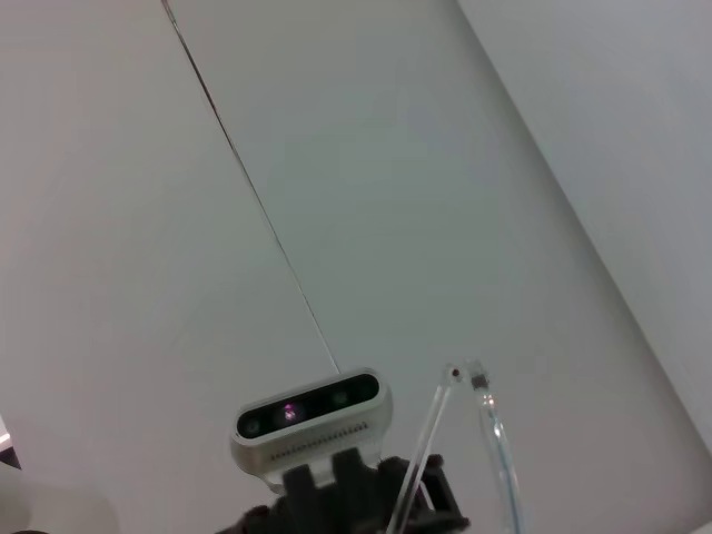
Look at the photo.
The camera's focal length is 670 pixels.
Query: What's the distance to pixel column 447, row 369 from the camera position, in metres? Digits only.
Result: 0.826
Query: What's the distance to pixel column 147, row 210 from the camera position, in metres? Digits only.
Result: 0.853
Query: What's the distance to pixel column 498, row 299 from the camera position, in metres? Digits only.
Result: 0.862
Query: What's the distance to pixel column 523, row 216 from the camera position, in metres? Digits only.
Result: 0.888
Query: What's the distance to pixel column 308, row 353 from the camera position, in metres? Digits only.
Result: 0.830
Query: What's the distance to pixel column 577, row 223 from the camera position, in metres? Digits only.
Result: 0.893
